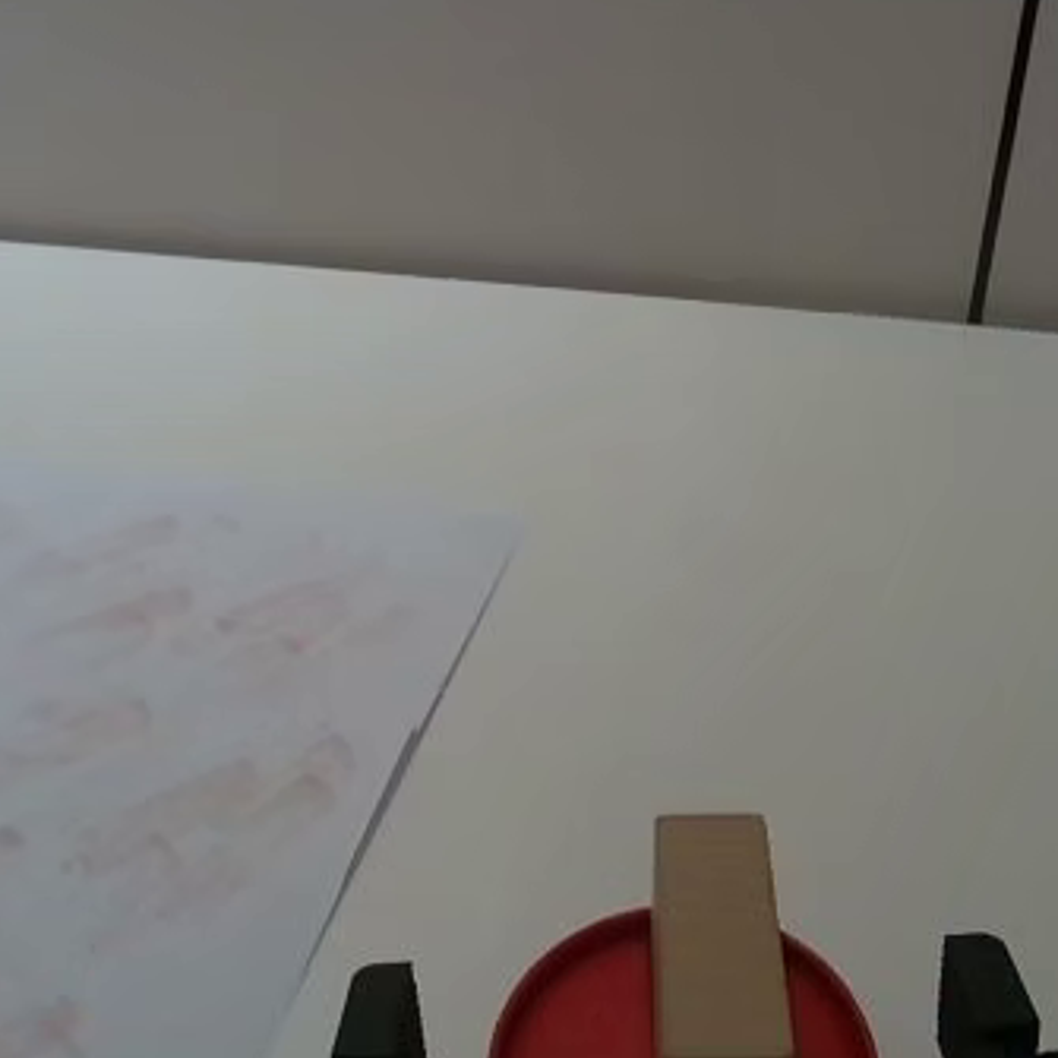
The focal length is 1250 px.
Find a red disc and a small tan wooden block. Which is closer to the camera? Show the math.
Red disc: at (570, 1053), depth: about 20.7 cm
Small tan wooden block: at (718, 949), depth: about 18.2 cm
Comparison: 18.2 < 20.7
Answer: small tan wooden block
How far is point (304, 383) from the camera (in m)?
0.38
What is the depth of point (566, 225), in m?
0.41
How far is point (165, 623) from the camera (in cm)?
29.7
